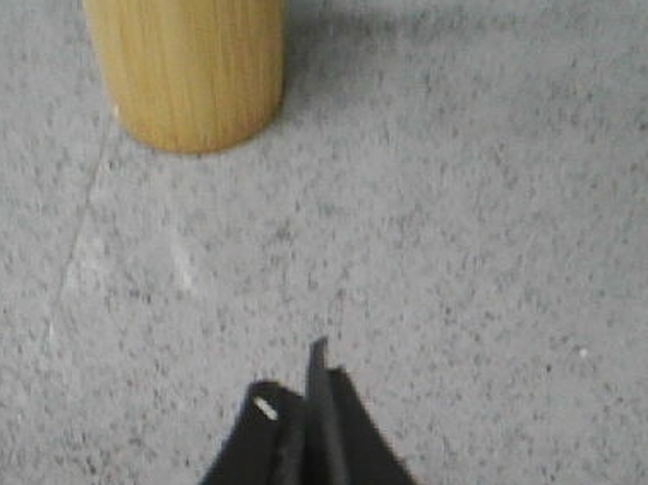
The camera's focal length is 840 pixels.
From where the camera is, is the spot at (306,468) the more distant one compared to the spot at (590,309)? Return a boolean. false
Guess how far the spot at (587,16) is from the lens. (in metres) roughly 0.421 m
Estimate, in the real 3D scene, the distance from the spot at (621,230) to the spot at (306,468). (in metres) roughly 0.284 m
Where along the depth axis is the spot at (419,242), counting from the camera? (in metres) roughly 0.344 m
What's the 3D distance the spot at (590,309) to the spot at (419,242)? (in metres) roughly 0.070 m
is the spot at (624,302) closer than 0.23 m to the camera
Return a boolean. false
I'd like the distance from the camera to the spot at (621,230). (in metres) roughly 0.350 m
